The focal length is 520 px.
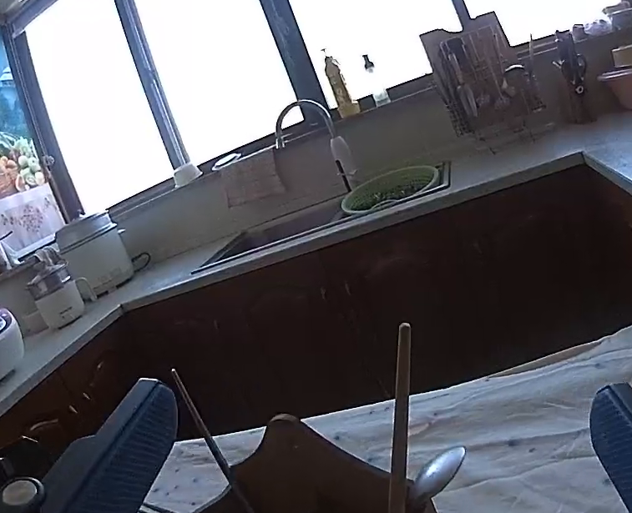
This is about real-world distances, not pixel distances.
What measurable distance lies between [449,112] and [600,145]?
0.53m

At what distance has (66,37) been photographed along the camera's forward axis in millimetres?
2134

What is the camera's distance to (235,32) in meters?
1.96

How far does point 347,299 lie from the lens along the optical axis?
54.02 inches

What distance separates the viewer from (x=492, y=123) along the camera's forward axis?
4.820 feet

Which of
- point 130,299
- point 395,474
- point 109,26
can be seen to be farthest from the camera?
point 109,26

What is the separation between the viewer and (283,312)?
1.43m

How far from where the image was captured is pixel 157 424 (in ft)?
0.35

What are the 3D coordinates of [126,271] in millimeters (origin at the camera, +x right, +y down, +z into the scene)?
(-754, 63, 1949)

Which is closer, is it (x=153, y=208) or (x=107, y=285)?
(x=107, y=285)

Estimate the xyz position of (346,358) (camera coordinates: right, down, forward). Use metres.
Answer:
(0.082, 0.286, 1.430)

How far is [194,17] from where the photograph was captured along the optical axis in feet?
6.49

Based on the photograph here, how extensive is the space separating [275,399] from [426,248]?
0.67 metres

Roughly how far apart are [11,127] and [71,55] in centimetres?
44.7

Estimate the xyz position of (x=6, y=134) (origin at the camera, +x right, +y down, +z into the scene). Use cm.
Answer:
(-147.2, -54.5, 205.3)

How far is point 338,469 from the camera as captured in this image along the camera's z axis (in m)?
0.25

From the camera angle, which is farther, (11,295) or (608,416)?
(11,295)

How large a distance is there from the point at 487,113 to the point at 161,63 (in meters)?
1.42

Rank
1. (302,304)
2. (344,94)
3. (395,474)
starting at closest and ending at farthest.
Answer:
1. (395,474)
2. (302,304)
3. (344,94)

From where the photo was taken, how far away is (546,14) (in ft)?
5.25

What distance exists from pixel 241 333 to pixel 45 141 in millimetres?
1590

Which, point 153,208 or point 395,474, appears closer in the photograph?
point 395,474

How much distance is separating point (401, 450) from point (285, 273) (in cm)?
119.9
